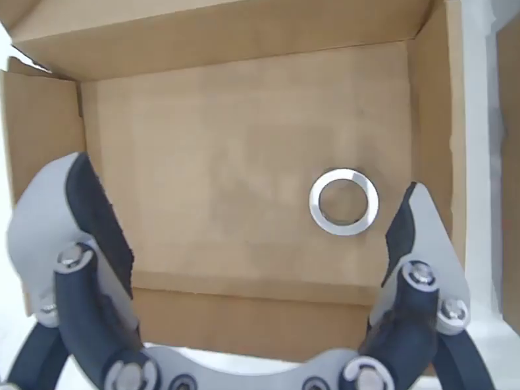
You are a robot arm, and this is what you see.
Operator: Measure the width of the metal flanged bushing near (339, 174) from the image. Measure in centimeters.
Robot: 4.9 centimeters.
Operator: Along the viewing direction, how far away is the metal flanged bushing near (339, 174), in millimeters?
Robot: 232 millimeters.
